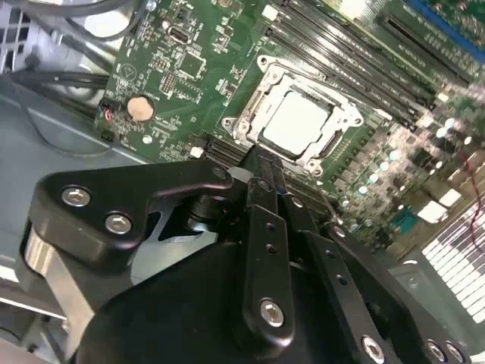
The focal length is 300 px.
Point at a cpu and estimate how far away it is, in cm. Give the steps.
Pixel: (298, 123)
Opposite edges: (281, 148), (311, 102)
Apparent size = √((311 - 281)² + (148 - 102)²) = 55 px
Actual size ≈ 4.5 cm
Distance = focal length · actual size / apparent size = 300 · 4.5 / 55 = 24.5 cm
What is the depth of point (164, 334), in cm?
5.7
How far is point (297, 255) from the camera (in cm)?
10.4
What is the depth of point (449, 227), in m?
0.265
